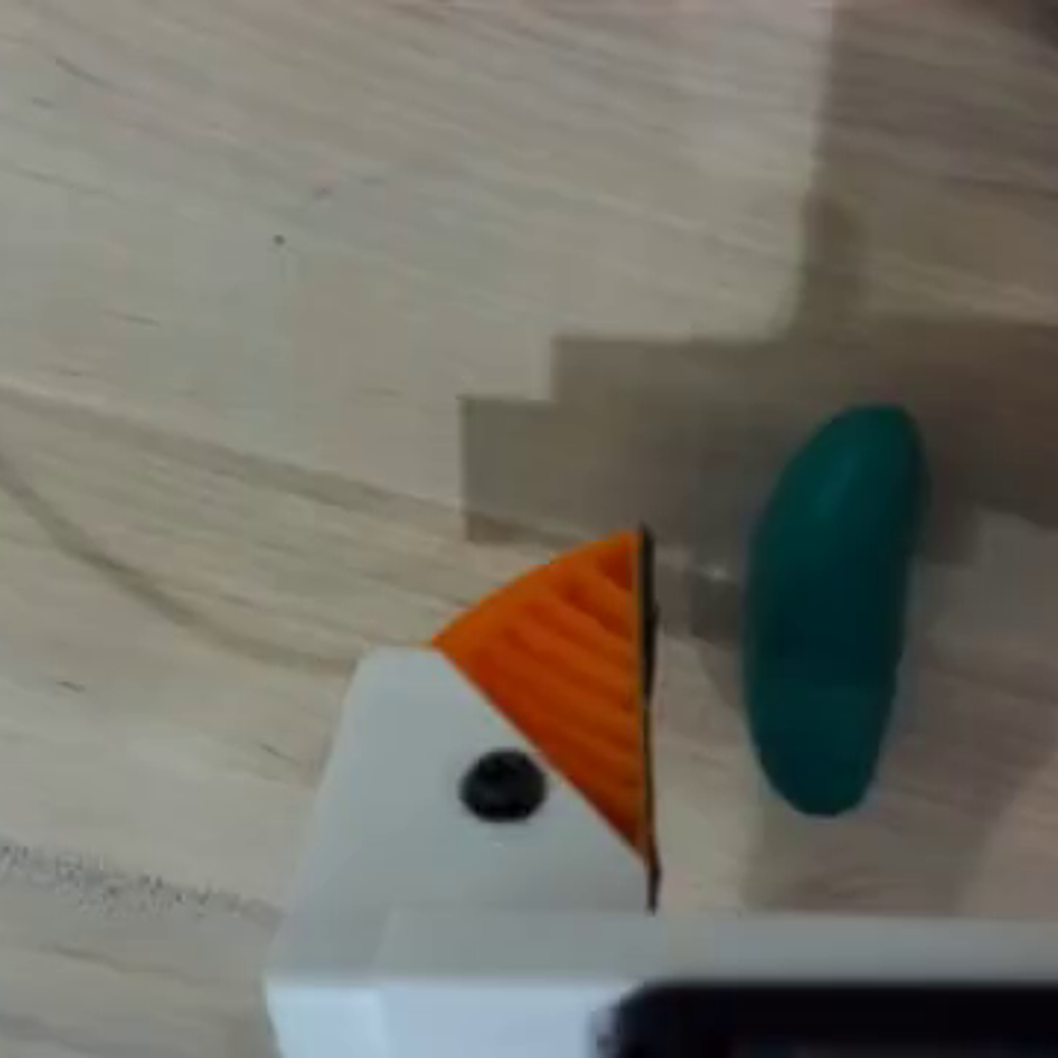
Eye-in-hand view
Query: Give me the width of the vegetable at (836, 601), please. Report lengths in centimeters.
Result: 3.2cm.
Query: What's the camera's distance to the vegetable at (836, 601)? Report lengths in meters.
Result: 0.196m.
